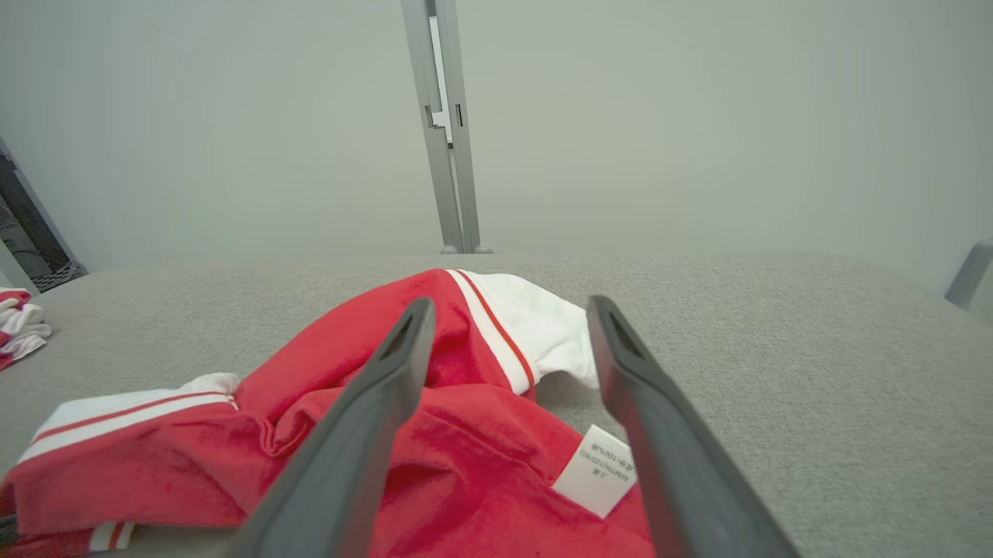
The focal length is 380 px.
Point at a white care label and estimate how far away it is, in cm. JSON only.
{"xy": [594, 483], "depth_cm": 16.0}
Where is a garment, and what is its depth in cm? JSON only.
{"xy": [160, 456], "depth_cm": 16.6}
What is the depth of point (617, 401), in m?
0.08
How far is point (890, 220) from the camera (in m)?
0.66
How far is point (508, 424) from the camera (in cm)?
16.3
